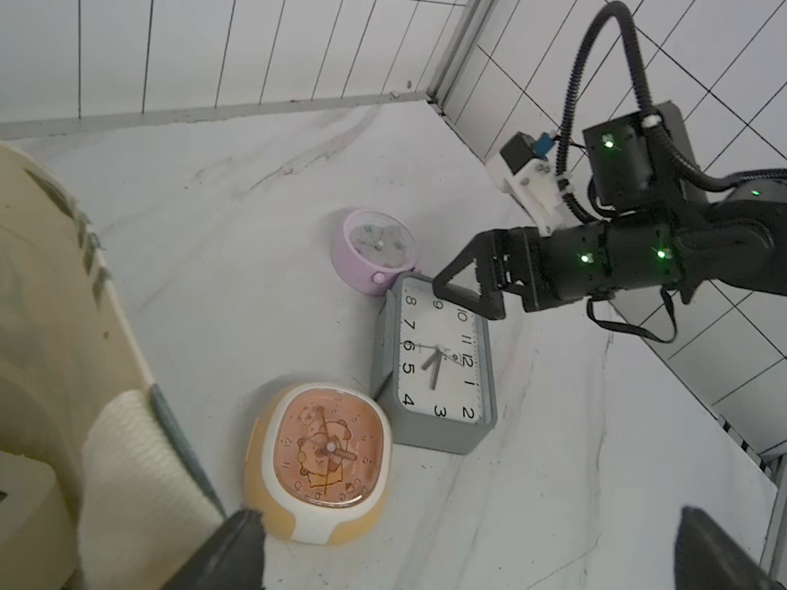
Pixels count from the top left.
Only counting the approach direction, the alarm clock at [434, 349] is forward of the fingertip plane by 11.9 in.
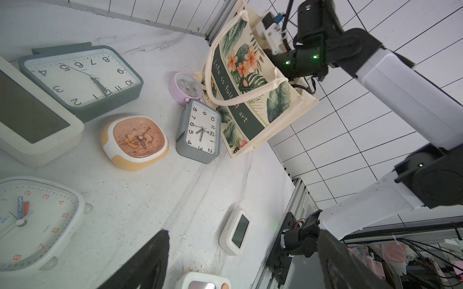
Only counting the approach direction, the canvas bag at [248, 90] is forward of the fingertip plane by 13.2 in.
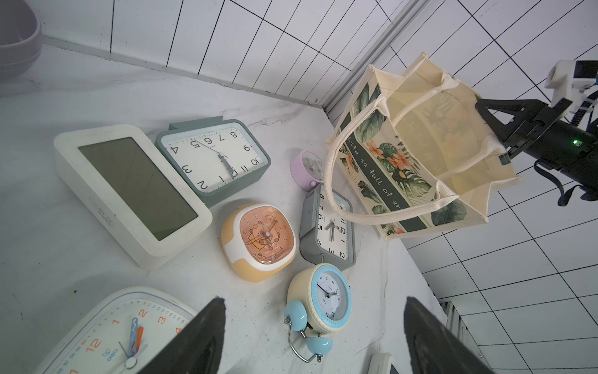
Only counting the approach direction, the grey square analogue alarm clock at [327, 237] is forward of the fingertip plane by 8.9 in.
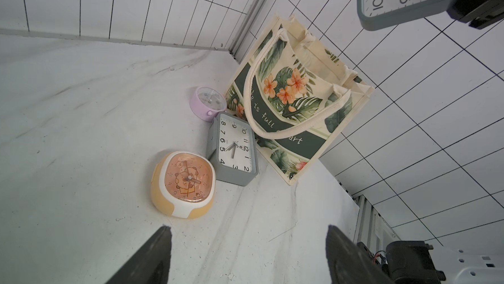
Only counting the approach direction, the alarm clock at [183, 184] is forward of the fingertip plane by 6.2 in.
